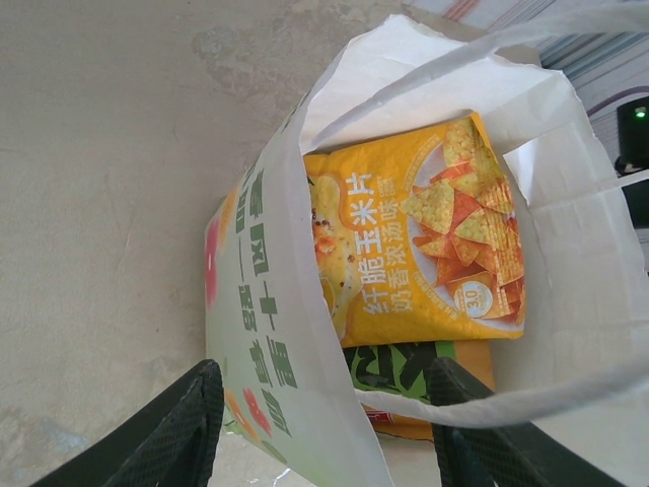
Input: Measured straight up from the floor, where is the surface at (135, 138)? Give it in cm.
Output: 0.0
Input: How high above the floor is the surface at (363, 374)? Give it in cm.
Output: 13.9
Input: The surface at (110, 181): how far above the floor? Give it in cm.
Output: 0.0
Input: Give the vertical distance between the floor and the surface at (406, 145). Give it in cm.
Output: 18.5
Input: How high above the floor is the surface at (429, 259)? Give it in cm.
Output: 18.0
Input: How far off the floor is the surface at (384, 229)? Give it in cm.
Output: 16.4
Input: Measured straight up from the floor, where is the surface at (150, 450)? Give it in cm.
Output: 27.6
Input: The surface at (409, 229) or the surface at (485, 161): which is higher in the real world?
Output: surface at (485, 161)
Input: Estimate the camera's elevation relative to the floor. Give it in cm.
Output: 35.3
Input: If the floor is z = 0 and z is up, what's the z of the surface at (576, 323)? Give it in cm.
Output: 22.7
